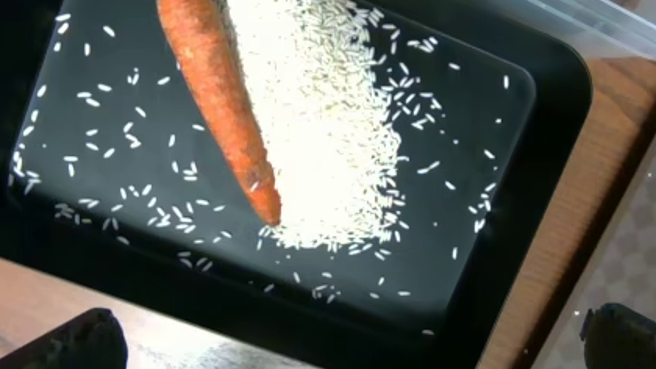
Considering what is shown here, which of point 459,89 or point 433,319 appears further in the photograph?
point 433,319

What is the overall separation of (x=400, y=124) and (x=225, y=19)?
0.106 m

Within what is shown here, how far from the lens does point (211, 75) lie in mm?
242

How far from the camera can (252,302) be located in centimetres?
27.8

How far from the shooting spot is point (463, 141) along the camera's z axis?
27.4cm

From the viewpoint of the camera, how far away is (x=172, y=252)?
28.1cm

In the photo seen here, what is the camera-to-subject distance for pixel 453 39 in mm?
264

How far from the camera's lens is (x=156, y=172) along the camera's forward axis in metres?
0.273

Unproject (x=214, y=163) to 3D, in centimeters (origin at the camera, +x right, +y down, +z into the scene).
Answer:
(-6.0, -1.2, 27.3)

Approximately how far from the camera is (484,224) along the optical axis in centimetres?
28.2

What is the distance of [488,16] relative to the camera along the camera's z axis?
24.4 centimetres

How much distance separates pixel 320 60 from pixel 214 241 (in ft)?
0.371

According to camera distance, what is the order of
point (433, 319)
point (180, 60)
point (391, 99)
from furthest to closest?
point (433, 319), point (391, 99), point (180, 60)

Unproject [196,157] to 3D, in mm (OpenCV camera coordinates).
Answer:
(-70, -15, 272)

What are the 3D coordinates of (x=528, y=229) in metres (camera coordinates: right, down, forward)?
(0.101, 0.022, 0.251)

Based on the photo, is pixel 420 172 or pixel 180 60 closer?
pixel 180 60

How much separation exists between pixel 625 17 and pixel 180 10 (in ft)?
0.612

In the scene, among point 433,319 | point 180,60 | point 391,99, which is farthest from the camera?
point 433,319

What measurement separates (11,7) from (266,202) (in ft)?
0.490

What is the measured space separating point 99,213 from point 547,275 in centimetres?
25.2

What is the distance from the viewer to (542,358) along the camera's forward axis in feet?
0.972

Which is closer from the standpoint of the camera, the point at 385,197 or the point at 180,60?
the point at 180,60

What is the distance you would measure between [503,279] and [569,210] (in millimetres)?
65
